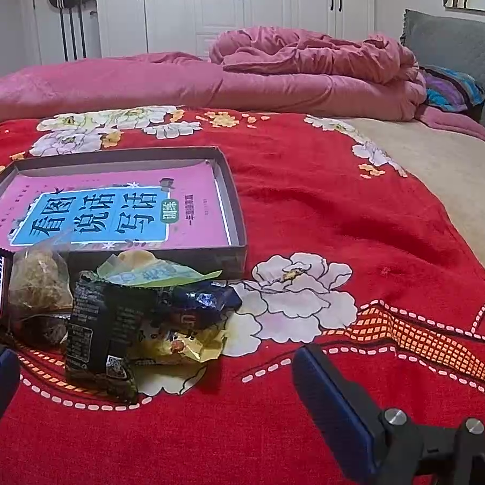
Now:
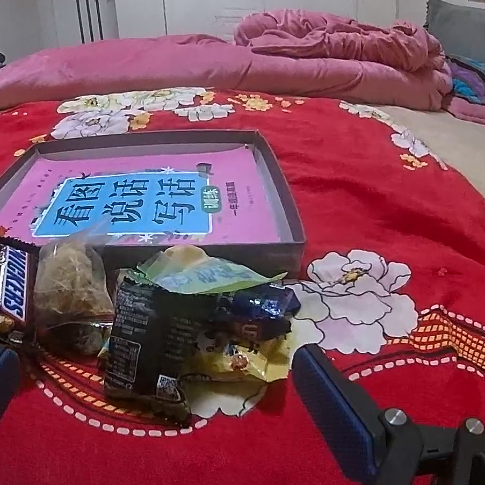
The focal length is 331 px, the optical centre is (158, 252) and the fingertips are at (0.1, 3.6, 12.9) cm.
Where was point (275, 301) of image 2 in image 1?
[209, 294]
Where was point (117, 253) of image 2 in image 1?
[81, 258]
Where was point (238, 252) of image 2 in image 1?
[187, 255]
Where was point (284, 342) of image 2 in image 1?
[221, 332]
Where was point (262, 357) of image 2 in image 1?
[199, 343]
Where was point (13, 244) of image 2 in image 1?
out of view
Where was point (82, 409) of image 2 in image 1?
[47, 388]
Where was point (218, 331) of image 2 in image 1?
[161, 321]
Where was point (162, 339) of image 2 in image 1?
[110, 325]
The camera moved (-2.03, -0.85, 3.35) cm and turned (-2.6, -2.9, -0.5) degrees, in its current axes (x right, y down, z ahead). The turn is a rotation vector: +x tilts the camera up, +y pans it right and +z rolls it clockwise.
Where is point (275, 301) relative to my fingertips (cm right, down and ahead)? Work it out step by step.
Same point in image 1: (209, 294)
Lens distortion: too large to triangulate
Depth by eye ≈ 16.9 cm
Right of the camera ≈ 6.3 cm
Down from the camera ≈ 2.6 cm
From the fingertips = (right, down, depth) - fingertips = (6.3, 2.6, 16.9) - (0.1, 3.6, 12.9) = (6.2, -1.0, 4.0) cm
Between the fingers? no
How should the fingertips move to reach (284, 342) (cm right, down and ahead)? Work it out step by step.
Same point in image 1: (221, 332)
Lens distortion: too large to triangulate
Depth by eye ≈ 17.3 cm
Right of the camera ≈ 7.2 cm
Down from the camera ≈ 5.1 cm
From the fingertips = (right, down, depth) - fingertips = (7.2, 5.1, 17.3) - (0.1, 3.6, 12.9) = (7.1, 1.5, 4.4) cm
Between the fingers? no
